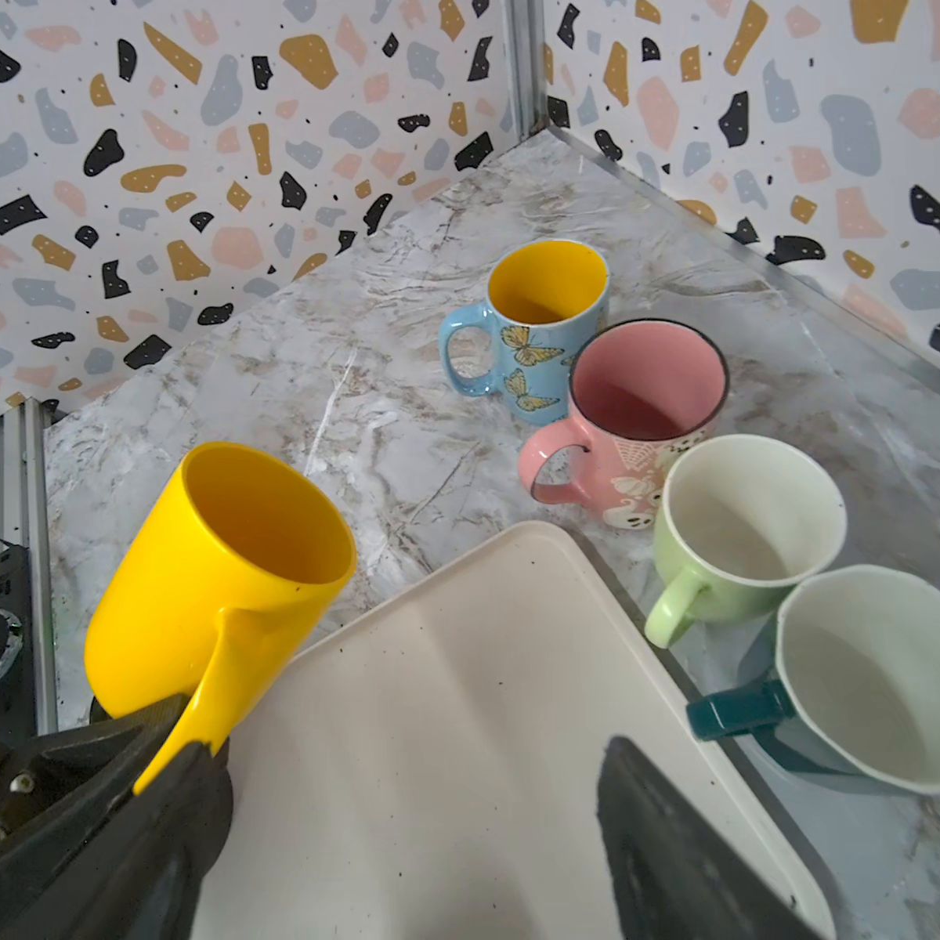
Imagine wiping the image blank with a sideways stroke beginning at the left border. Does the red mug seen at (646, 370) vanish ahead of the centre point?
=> No.
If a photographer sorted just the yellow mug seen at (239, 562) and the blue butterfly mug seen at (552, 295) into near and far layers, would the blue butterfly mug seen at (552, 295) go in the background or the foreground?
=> The background.
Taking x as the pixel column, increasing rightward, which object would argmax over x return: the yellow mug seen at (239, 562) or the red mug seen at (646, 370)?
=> The red mug.
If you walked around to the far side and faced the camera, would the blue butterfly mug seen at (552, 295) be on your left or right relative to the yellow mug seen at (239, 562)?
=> Left.
